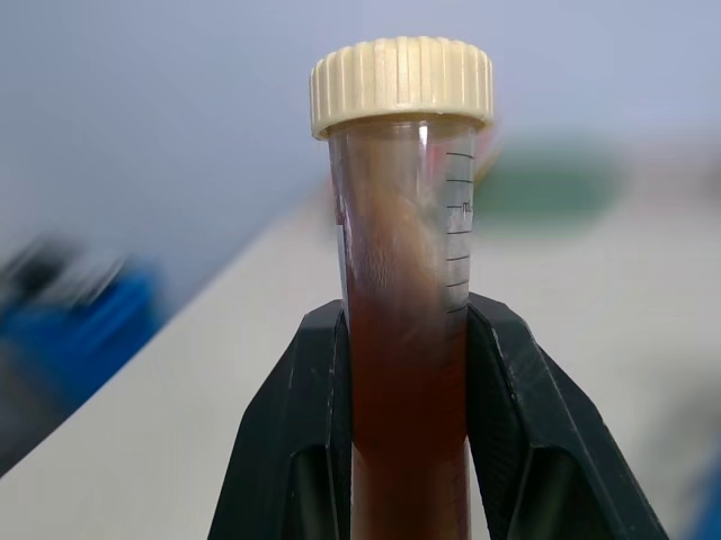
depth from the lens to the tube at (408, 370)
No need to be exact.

Maybe 8 centimeters.

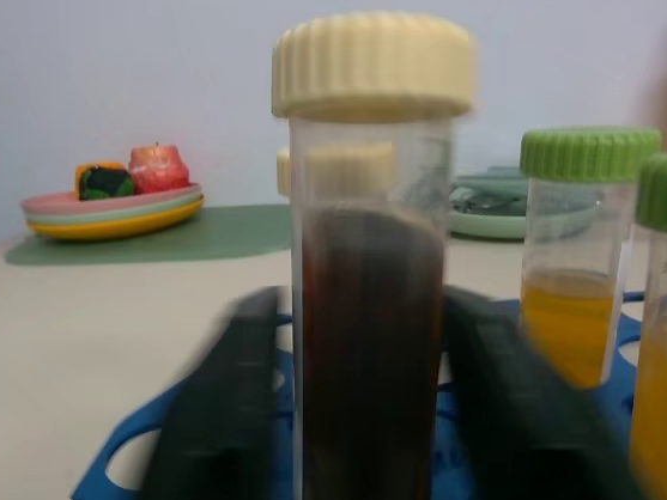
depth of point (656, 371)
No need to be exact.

Maybe 9 centimeters.

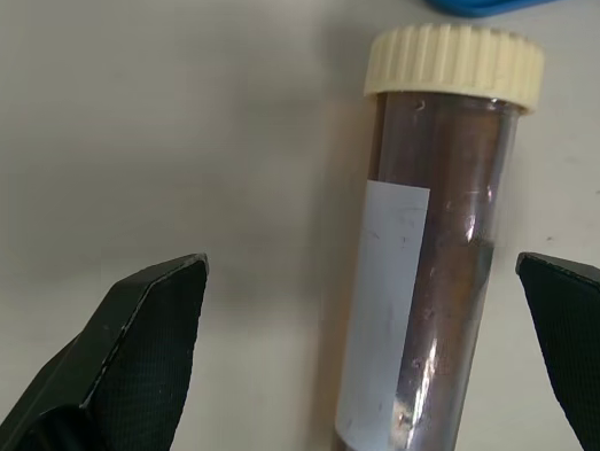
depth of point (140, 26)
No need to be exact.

Maybe 11 centimeters.

